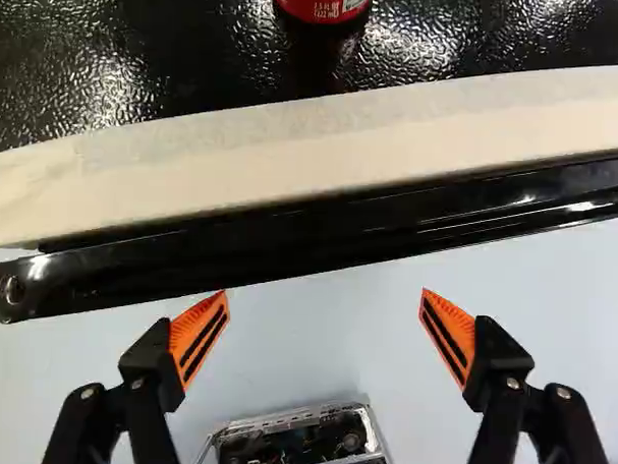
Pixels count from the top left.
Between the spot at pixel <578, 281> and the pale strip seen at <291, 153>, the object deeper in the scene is the spot at pixel <578, 281>.
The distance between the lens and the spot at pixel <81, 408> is 9.5 centimeters.
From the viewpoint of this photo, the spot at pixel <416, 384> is 86.9 centimeters away.
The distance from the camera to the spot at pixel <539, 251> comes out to 90.7 centimeters.
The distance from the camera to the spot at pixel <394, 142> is 13.0 centimeters.
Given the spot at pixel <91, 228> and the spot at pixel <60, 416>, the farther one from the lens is the spot at pixel <91, 228>.
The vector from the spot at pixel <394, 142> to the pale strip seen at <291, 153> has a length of 5.5 centimeters.
